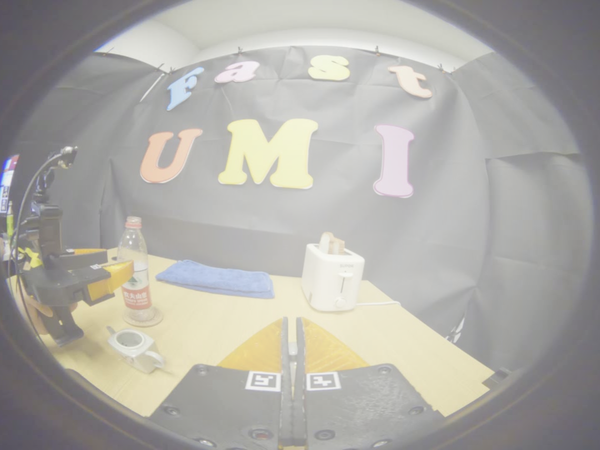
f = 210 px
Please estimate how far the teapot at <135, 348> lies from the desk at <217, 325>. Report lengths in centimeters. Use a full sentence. The segment joining the teapot at <135, 348> and the desk at <217, 325> has a length of 23.2cm.
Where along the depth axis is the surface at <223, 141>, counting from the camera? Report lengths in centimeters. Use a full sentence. Along the camera's viewing axis, the surface at <223, 141> is 72.2cm out.
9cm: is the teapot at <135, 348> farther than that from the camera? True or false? True.
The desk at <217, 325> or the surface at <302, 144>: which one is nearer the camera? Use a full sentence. Comparing the desk at <217, 325> with the surface at <302, 144>, the nearer to the camera is the desk at <217, 325>.
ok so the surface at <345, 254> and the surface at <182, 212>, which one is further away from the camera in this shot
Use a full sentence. From the camera's viewpoint, the farther of the surface at <345, 254> and the surface at <182, 212> is the surface at <182, 212>.
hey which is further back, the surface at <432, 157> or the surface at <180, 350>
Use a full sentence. Ranking the surface at <432, 157> and the surface at <180, 350> by depth, the farther comes out as the surface at <432, 157>.
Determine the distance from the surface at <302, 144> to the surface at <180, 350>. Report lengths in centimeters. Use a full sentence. A straight line from the surface at <302, 144> to the surface at <180, 350> would be 74.9cm long.
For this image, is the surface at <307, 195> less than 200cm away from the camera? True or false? True.
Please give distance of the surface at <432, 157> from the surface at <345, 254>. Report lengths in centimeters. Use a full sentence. The real-world distance between the surface at <432, 157> and the surface at <345, 254> is approximately 52.3cm.
